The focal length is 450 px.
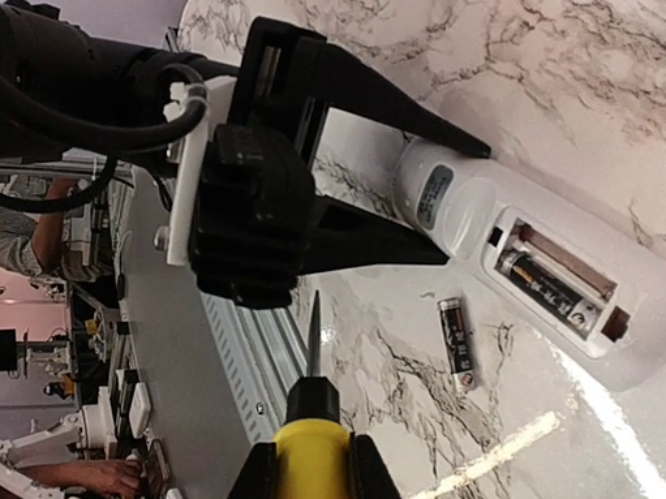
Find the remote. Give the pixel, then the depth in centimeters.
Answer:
(545, 266), 14.3 centimeters

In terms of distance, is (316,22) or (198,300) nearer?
(316,22)

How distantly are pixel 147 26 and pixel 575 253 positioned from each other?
72.4cm

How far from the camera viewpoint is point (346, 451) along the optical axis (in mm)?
89

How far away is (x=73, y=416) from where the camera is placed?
2.891 feet

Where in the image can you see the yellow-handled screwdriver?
[310, 470]

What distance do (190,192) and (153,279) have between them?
59.3 cm

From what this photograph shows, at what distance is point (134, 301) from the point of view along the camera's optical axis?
0.75 meters

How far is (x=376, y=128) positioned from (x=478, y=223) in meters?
0.10

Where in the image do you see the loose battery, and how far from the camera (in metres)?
(456, 336), 0.189 metres

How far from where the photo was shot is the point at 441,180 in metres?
0.18

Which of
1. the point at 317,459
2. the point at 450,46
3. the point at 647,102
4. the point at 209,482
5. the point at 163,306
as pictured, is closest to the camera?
the point at 317,459

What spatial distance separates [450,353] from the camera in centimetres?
19.0

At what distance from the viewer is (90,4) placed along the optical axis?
1.818 feet

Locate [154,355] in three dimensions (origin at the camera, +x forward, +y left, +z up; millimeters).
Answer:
(632, 268, -162)

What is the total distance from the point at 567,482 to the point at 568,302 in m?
0.08

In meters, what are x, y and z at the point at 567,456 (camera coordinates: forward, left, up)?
(0.149, -0.093, -0.081)

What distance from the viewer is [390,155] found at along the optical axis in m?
0.23

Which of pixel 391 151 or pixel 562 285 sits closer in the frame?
pixel 562 285

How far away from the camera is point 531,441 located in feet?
0.53
